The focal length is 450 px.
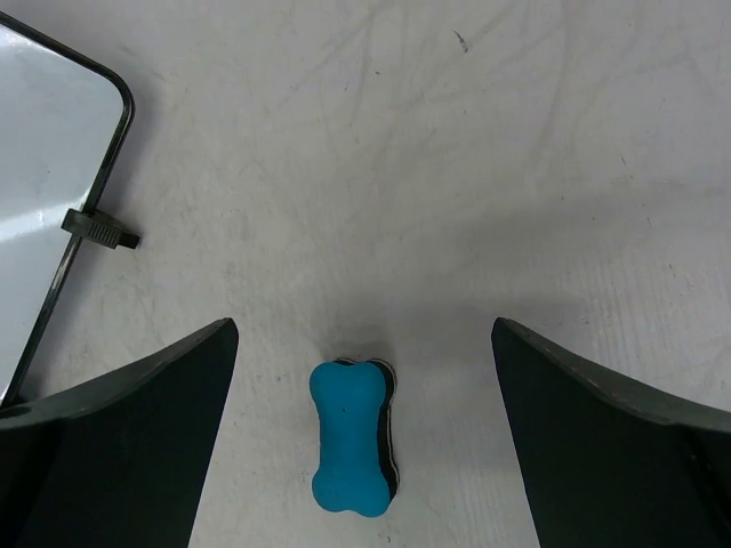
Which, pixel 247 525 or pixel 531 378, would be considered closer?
pixel 531 378

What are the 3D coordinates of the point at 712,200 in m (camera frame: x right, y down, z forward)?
(0.147, -0.034, 0.188)

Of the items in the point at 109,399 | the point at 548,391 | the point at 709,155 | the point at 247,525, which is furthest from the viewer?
the point at 247,525

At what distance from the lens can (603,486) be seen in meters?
0.082

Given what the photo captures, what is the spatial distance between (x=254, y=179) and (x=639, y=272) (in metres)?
0.208

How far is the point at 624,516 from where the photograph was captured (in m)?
0.076

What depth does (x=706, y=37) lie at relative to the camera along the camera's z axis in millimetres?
194

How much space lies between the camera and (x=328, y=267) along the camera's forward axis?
0.242m

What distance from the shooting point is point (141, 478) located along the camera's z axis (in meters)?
0.089

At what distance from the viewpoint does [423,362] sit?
0.219m

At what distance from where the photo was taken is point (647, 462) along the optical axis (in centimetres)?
6.9

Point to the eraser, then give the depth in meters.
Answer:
(352, 451), 0.207 meters

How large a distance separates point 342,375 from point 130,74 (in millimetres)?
253

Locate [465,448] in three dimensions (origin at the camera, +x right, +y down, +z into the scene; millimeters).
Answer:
(47, 80, 210)

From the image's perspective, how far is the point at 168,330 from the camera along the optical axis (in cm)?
27.8

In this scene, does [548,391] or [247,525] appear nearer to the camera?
[548,391]

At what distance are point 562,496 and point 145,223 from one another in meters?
0.280

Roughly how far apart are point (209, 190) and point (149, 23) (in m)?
0.132
